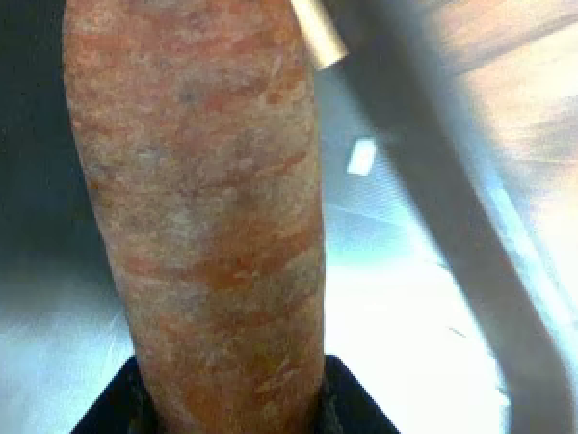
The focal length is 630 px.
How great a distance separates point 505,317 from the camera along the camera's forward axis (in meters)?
0.139

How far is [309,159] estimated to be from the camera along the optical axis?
0.078 m

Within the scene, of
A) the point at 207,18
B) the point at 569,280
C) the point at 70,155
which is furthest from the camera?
the point at 569,280

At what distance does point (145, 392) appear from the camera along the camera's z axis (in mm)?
81

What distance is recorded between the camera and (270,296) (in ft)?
0.252

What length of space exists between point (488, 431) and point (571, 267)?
0.040 metres

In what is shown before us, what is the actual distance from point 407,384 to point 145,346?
0.076m

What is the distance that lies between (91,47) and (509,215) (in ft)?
0.316

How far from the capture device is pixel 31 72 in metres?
0.108

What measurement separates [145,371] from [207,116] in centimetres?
3.6

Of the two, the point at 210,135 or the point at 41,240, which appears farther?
the point at 41,240

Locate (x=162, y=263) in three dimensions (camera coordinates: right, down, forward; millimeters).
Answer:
(-15, 5, 73)

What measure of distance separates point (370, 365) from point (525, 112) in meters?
0.060

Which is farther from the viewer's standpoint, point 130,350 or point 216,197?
point 130,350

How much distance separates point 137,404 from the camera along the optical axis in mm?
77

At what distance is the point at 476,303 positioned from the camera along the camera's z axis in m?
0.137

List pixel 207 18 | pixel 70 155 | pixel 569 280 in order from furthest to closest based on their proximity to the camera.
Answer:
pixel 569 280, pixel 70 155, pixel 207 18

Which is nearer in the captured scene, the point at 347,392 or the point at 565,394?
the point at 347,392

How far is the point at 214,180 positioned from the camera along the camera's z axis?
7.0cm

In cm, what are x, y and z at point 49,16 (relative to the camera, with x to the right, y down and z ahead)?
(-4.3, -3.6, 10.6)

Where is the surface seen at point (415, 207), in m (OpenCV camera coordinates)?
(0.025, -0.002, 0.129)

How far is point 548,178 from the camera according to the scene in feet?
0.436

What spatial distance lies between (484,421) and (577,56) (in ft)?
0.261
